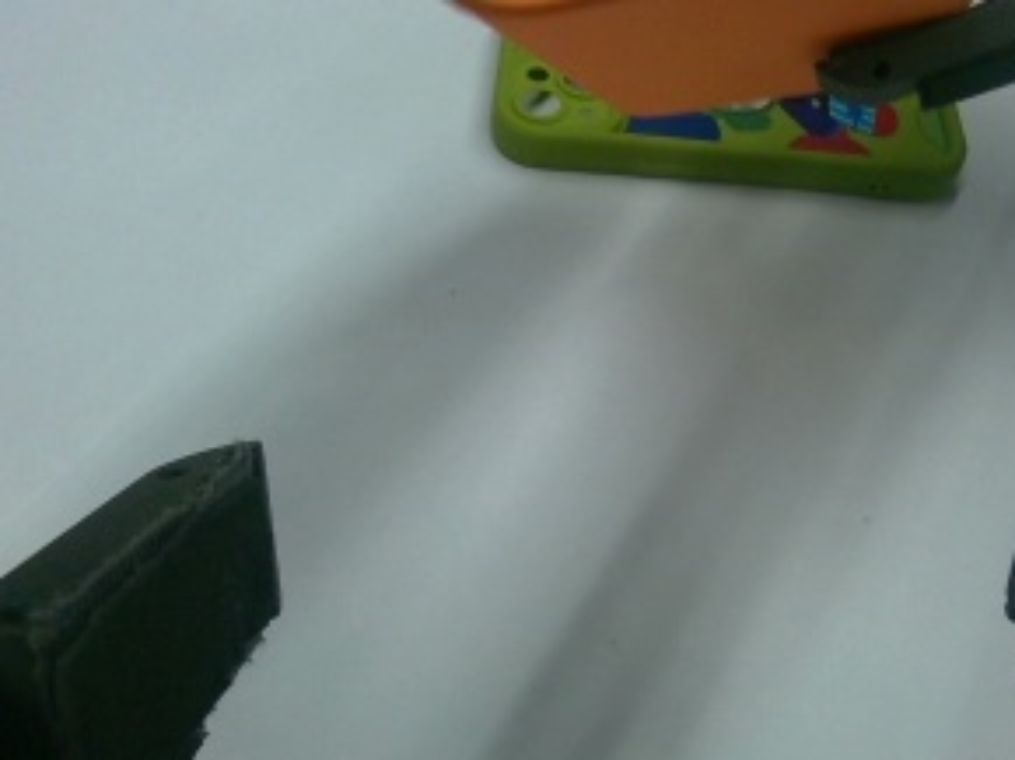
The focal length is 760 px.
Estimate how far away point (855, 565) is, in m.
0.188
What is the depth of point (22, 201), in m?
0.223
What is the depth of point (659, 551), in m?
0.187
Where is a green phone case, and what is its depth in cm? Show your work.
Location: (743, 148)
Edge pixels: (490, 99), (962, 165)
Size in the image = √((962 - 490)² + (165 - 99)²) = 477 px
Real size ≈ 14.9 cm
Distance from the camera = focal length × real size / size in the image = 760 × 14.9 / 477 = 23.7 cm
